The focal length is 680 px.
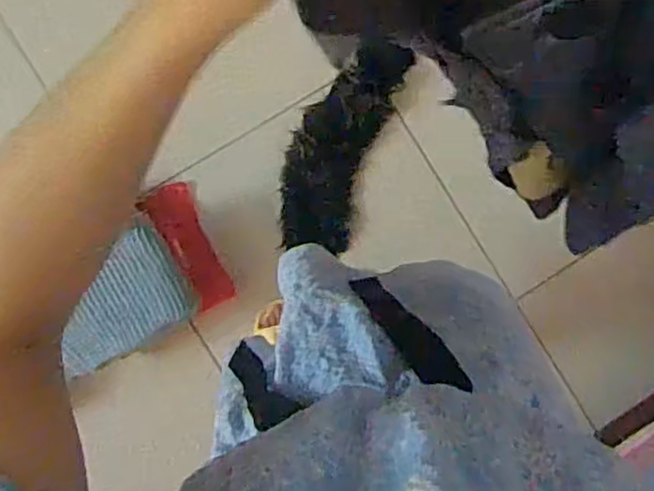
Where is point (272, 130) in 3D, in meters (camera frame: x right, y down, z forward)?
(-0.114, -0.239, 1.423)

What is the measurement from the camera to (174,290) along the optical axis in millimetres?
1278

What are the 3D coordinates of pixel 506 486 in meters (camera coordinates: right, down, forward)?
(0.079, 0.106, 0.300)

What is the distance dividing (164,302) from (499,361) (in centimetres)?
82.5

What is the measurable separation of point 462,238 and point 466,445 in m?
1.172

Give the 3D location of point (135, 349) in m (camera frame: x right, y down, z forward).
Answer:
(-0.353, 0.193, 1.259)

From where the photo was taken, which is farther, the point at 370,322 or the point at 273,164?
the point at 273,164

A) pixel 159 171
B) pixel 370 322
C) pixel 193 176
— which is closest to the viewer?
pixel 370 322

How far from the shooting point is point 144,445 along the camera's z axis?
50.14 inches

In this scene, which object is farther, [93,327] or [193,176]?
[193,176]

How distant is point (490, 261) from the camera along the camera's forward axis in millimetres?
1459

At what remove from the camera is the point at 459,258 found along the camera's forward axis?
4.812ft

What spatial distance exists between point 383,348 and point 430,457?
0.791 ft

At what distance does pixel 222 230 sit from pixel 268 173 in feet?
0.496

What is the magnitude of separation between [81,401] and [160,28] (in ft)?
3.468

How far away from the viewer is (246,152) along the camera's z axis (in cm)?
142.3

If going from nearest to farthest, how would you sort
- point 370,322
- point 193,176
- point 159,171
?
point 370,322 → point 193,176 → point 159,171

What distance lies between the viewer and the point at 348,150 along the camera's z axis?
1.420 m

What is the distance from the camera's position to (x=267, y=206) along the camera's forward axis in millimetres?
1419

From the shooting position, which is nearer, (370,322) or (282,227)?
(370,322)

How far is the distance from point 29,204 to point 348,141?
3.760 feet

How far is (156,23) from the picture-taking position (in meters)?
0.284

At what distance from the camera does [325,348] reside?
1.829 ft
